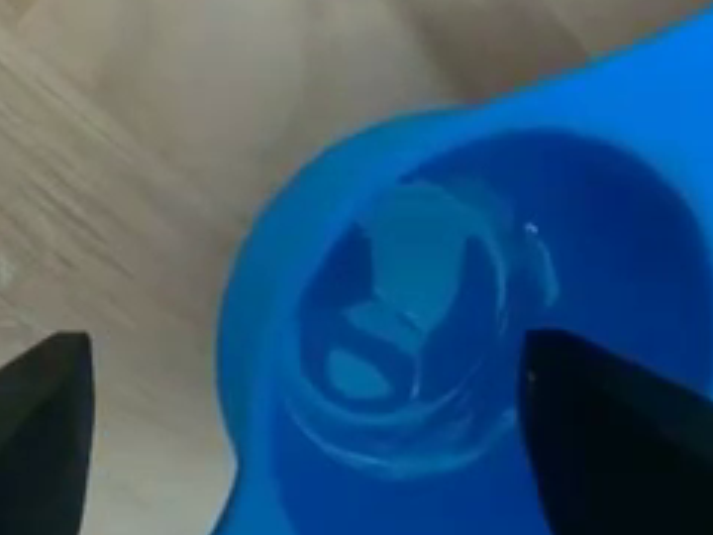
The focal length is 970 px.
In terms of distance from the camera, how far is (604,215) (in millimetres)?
128

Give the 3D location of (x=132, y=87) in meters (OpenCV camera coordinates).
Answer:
(-0.028, -0.022, 0.116)

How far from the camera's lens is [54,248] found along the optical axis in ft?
0.392

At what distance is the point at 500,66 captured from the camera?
0.133 meters

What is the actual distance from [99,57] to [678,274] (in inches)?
3.00

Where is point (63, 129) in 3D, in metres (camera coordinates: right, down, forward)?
(-0.036, -0.017, 0.115)

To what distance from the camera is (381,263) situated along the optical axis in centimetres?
13.2

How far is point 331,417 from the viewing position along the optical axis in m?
0.132

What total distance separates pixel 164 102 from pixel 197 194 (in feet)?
0.043

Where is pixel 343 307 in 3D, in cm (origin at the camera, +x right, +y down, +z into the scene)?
(-0.2, 0.5, 13.2)

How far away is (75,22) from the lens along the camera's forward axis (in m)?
0.111

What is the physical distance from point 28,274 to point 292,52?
44 millimetres

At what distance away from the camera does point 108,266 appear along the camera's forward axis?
0.123 metres

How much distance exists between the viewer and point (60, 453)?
0.293 ft

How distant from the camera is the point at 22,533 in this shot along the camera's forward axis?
0.256ft

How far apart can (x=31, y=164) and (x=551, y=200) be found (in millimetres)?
67
